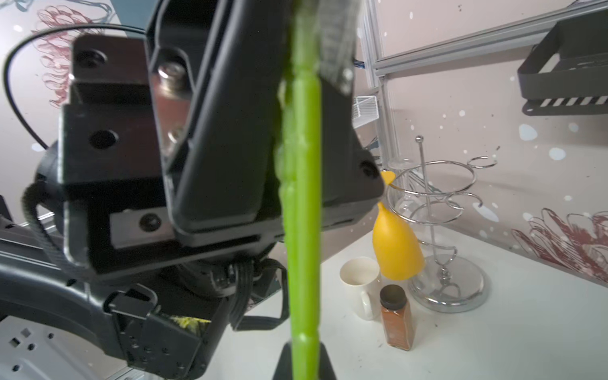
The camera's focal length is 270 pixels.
By how much does the camera's distance to the brown spice jar near x=396, y=319 exceed its distance to point x=104, y=342? In centimetres, please. Roughly is fine. Reply in plain English.
Answer:
27cm farther.
Is point x=133, y=236 further away from the camera than point x=447, y=343?
Answer:
No.
Need depth of point x=559, y=49 from the camera. In centimetres, please. Roughly is fine. Reply in plain English.
Answer:
Roughly 41cm from the viewpoint.
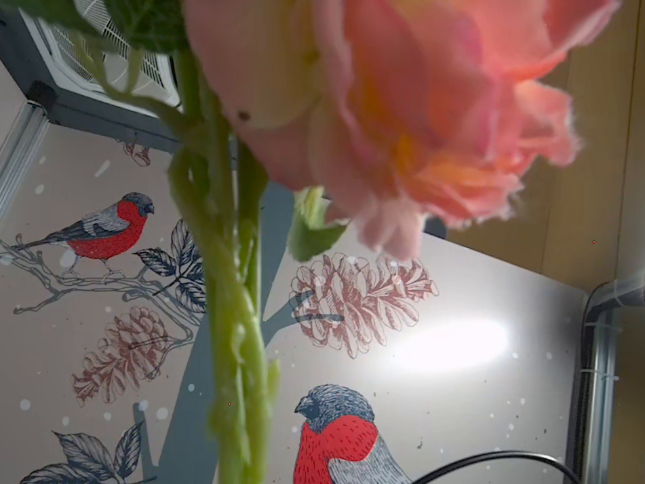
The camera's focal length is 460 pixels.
By how much does the camera's distance to point x=53, y=165 exceed its distance to the lowest rose near x=397, y=75? In centimetres, please. Roughly is fine. Reply in plain English.
Answer:
71cm farther.
Is the long green stems near x=238, y=394 further away from the camera than point x=629, y=311?
Answer:
No.
Need depth of point x=192, y=473 from the camera. In centimetres, please. Roughly is fine. Reply in plain English.
Answer:
Roughly 62cm from the viewpoint.
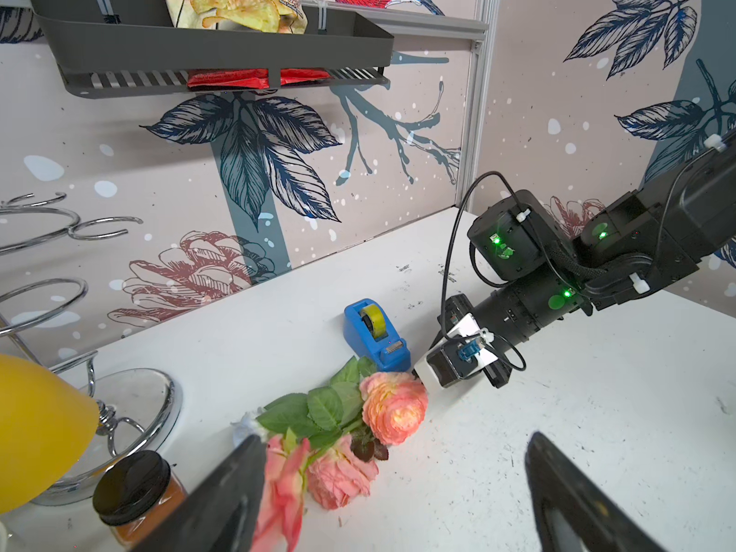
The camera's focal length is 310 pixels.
By how much does the camera's distance to the roll near x=374, y=318 exceed its distance to point x=314, y=414? In centimetres, please. Roughly is fine. Reply in plain English.
Answer:
12cm farther.
Is point x=589, y=450 further away from the camera than point x=101, y=248?
Answer:
No.
Need depth of point x=248, y=140 from the camera. In centimetres, please. Roughly is fine. Reply in plain English.
Answer:
Roughly 57cm from the viewpoint.
